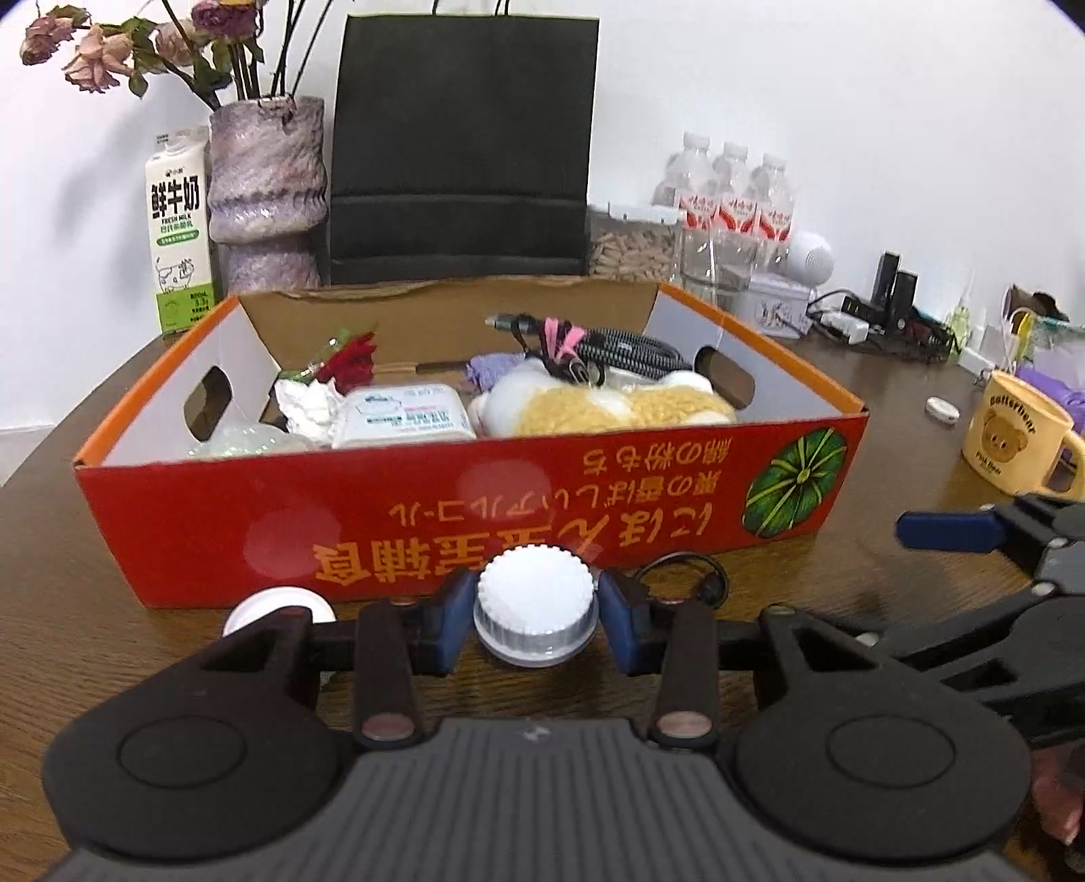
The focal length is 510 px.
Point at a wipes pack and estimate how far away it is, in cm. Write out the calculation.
Location: (404, 418)
Edges: (335, 419), (465, 409)
Size in pixels = sqrt((465 - 335)^2 + (419 - 409)^2) = 130 px
Physical size ≈ 6.0 cm
Depth = focal length * physical size / size in pixels = 510 * 6.0 / 130 = 23.5 cm
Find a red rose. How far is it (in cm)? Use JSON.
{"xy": [350, 360], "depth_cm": 29.2}
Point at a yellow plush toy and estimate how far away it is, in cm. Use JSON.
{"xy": [611, 408], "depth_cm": 20.2}
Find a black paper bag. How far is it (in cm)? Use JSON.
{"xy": [462, 143], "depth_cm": 42.0}
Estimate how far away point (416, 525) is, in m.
0.163
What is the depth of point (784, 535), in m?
0.226
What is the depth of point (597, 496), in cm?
17.6
